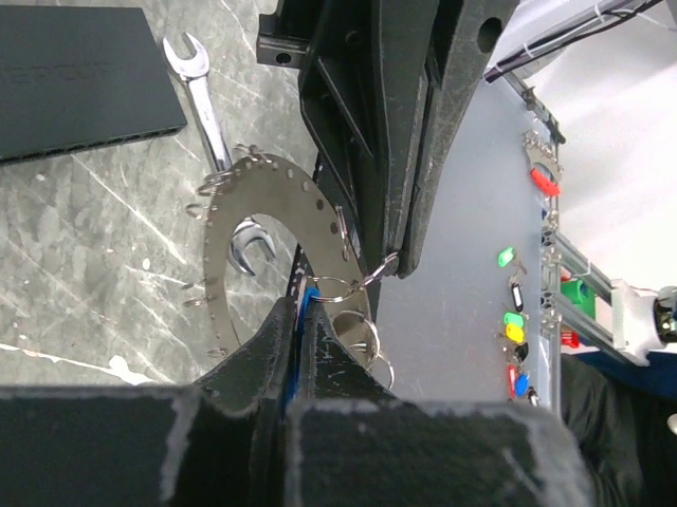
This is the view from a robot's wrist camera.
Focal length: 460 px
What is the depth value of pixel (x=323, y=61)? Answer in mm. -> 161 mm
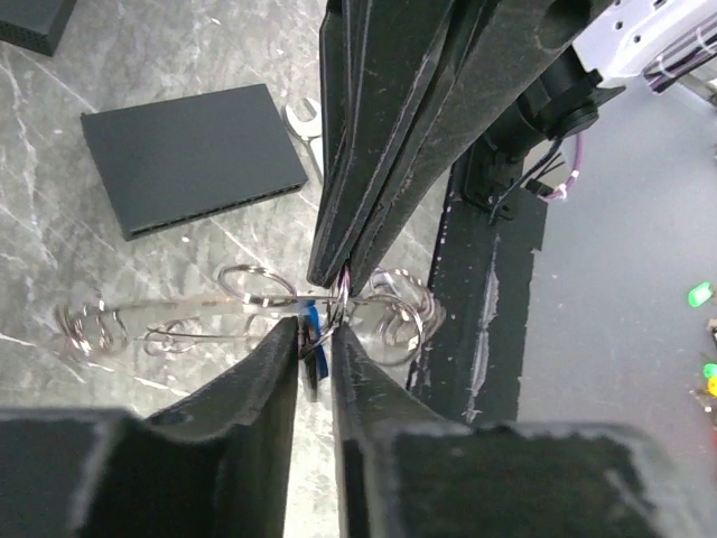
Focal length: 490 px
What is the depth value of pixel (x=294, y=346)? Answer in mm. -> 128 mm
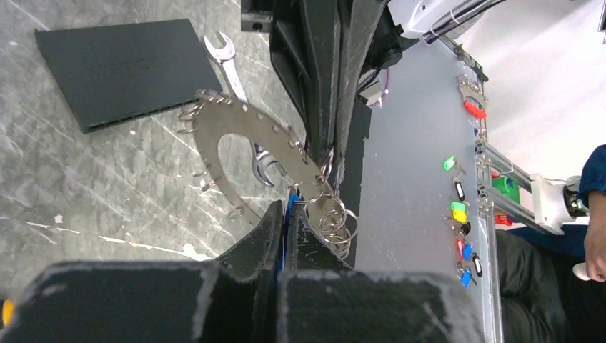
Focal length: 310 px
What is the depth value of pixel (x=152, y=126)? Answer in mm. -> 356 mm
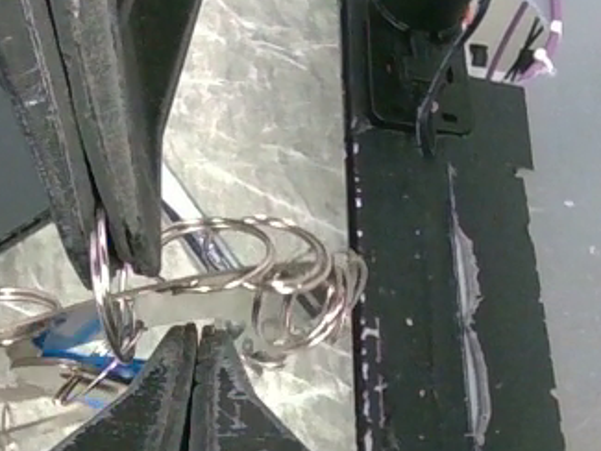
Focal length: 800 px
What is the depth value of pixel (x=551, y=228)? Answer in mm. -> 516 mm
